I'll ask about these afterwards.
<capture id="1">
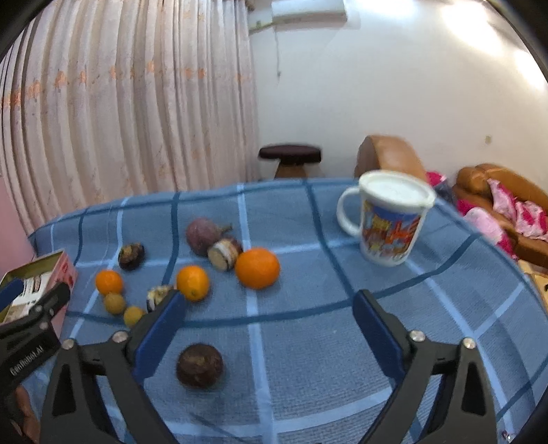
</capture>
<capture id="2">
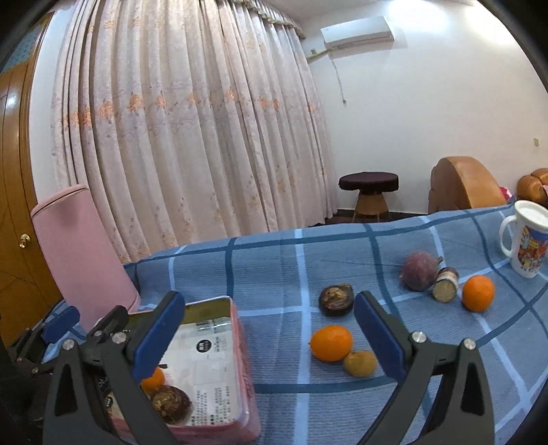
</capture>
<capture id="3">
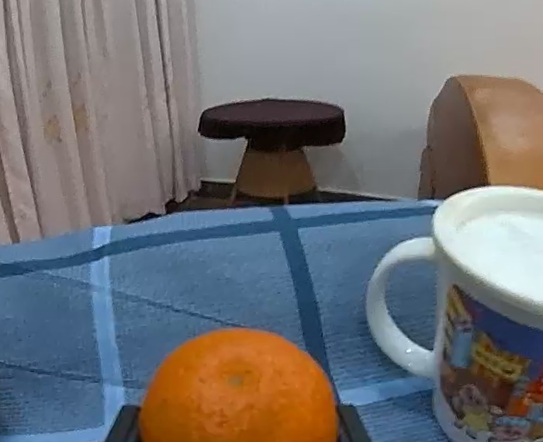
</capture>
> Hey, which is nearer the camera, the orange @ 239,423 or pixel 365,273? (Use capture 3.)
the orange @ 239,423
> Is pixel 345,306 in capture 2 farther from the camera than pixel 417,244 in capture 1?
no
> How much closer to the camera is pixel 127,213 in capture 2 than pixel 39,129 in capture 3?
63.2 cm
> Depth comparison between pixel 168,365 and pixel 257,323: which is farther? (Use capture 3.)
pixel 257,323
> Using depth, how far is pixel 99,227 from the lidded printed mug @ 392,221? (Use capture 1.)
43.7 cm
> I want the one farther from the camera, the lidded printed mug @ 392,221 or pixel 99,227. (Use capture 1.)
pixel 99,227
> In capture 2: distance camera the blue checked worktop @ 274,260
28.8 cm
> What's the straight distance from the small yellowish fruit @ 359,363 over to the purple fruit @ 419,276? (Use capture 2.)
13.0 cm
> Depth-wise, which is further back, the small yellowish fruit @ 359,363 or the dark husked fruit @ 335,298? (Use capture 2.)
the dark husked fruit
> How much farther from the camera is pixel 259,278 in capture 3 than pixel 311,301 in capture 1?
4.3 cm
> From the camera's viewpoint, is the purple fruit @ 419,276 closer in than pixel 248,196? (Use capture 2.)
yes
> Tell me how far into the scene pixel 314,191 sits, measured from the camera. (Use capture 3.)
214.1 cm
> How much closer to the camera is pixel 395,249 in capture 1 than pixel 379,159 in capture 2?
180.6 cm
